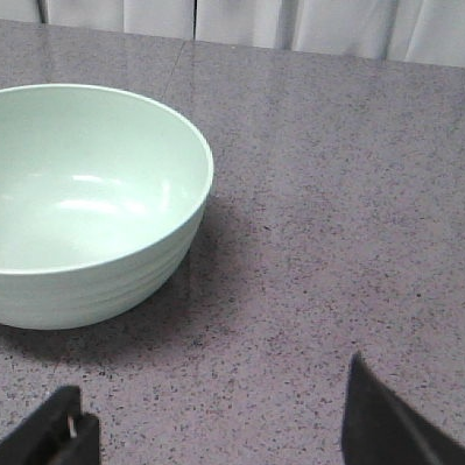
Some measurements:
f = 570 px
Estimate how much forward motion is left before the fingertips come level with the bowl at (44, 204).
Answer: 33.0 cm from the fingertips.
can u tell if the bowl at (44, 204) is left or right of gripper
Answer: Confirmed: left.
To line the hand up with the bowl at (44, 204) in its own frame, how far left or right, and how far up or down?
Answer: Go 12.9 cm to the left and 3.9 cm down.
